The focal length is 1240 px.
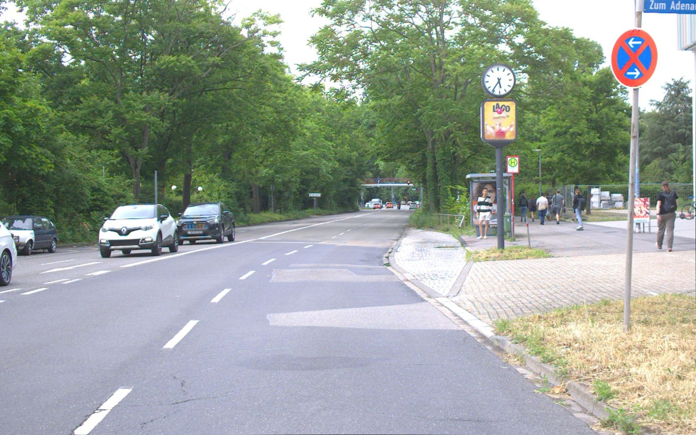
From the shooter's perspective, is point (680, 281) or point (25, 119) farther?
point (25, 119)

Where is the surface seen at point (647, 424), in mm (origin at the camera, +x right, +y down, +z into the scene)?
(1938, 1351, 7981)

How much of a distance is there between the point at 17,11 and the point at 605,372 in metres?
53.0

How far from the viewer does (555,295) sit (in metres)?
20.0

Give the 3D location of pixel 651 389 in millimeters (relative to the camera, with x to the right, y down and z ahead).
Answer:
(2276, 1304, 9255)

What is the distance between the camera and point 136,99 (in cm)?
6549

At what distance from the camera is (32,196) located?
48436mm

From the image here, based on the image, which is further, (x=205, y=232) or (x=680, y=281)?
(x=205, y=232)

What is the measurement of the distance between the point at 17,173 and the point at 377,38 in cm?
3199

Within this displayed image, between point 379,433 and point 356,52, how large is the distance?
62.0 m

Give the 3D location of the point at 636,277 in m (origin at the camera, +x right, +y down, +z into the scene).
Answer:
(5.50, 1.21, 23.49)

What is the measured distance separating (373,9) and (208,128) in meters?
12.0

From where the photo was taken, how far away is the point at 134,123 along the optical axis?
214 ft

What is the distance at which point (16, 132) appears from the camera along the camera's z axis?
45.9 meters

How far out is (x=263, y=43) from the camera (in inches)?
2574

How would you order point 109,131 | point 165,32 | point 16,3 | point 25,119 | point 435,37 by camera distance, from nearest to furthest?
point 25,119
point 16,3
point 165,32
point 109,131
point 435,37

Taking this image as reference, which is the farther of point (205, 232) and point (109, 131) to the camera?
point (109, 131)

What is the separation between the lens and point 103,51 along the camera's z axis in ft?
206

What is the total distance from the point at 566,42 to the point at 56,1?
27.8 m

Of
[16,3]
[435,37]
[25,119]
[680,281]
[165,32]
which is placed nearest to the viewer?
[680,281]

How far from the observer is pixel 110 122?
204ft

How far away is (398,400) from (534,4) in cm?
6516

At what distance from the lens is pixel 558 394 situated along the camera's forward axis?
33.0ft
